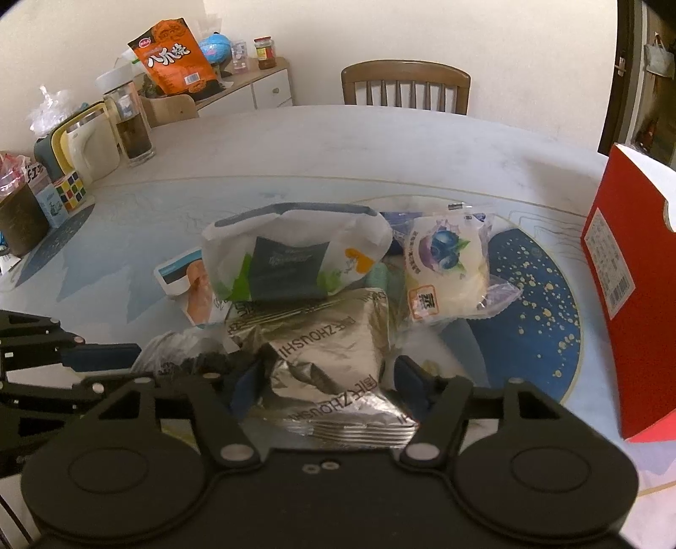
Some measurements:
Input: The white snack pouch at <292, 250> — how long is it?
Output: Around 9.6 cm, longest side.
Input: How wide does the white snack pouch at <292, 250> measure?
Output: It measures about 5.1 cm.
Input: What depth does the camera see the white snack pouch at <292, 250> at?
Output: That's 16.1 cm.
